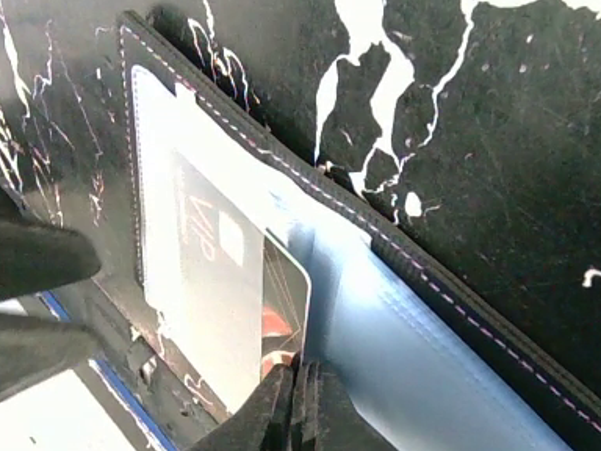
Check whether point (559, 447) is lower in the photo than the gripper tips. yes
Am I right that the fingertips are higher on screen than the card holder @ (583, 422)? yes
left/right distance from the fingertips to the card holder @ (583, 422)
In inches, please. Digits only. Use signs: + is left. -2.0
